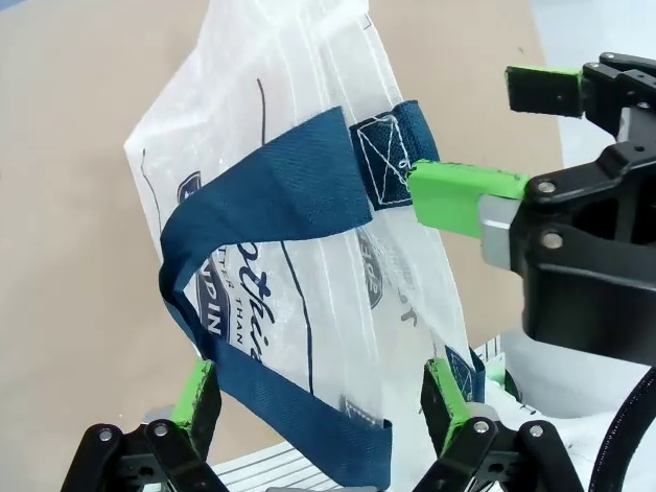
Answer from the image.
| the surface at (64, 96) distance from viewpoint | 299 mm |
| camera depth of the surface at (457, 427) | 101 mm |
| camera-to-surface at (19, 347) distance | 298 mm |
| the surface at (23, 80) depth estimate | 274 mm |
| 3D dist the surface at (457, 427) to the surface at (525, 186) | 73 mm |
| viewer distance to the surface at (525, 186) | 92 mm |
